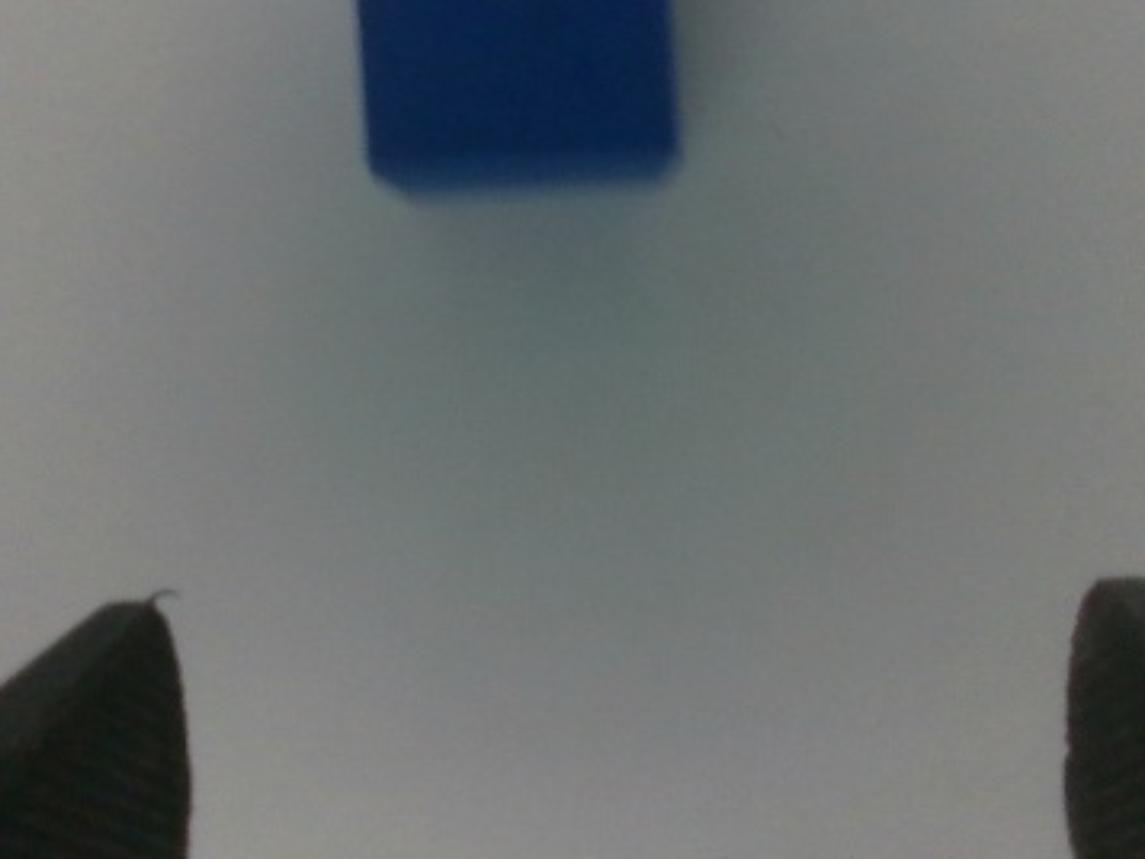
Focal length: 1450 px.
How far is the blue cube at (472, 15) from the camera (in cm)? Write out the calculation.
Physical size: about 4.9 cm
Edges: (357, 23), (667, 3)
Apparent size = sqrt((667 - 357)^2 + (23 - 3)^2) = 311 px
Depth = focal length * physical size / apparent size = 1450 * 4.9 / 311 = 22.8 cm
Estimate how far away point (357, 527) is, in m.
0.28
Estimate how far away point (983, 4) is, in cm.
27.7
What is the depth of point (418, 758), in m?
0.28
